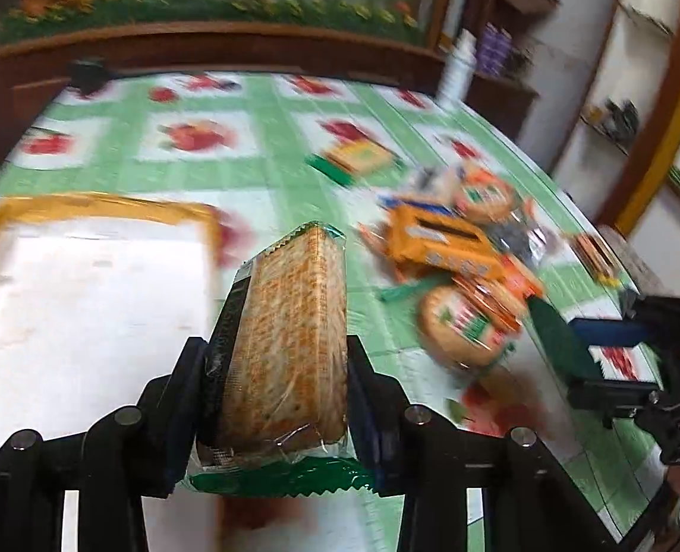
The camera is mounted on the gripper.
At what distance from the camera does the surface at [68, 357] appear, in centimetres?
17.8
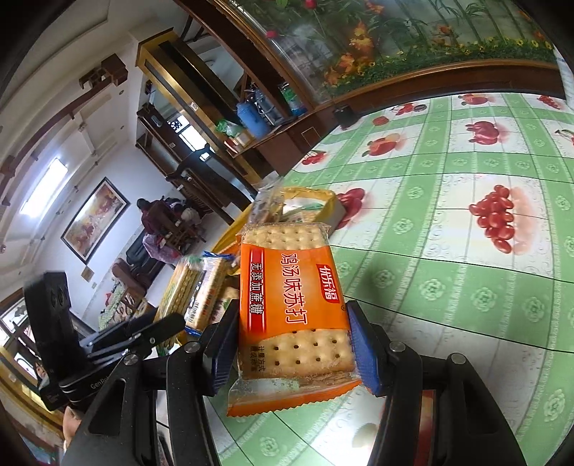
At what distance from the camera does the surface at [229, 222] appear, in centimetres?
101.7
